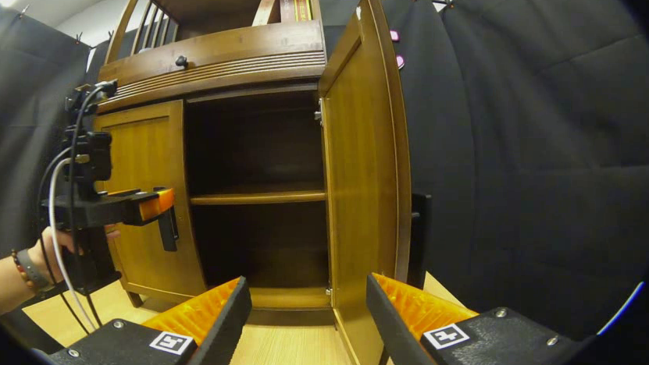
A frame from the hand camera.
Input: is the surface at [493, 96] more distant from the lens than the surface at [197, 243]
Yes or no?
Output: Yes
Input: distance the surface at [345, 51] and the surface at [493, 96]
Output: Approximately 37.6 inches.
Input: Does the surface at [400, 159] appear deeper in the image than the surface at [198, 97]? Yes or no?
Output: No
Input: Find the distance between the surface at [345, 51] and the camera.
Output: I'd estimate 8.6 inches.
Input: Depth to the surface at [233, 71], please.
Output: Looks like 16.5 inches.
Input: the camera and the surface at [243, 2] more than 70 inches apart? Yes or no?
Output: No
